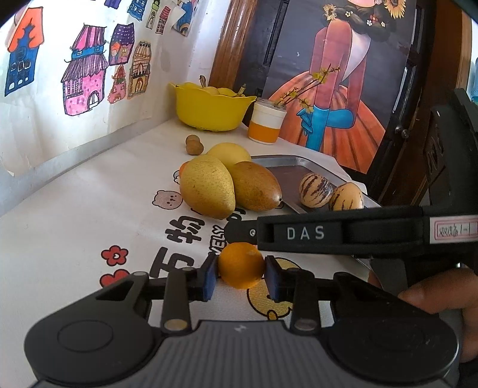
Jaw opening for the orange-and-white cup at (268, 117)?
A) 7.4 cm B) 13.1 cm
A) 7.4 cm
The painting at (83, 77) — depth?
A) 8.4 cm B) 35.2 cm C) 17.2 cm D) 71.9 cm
C) 17.2 cm
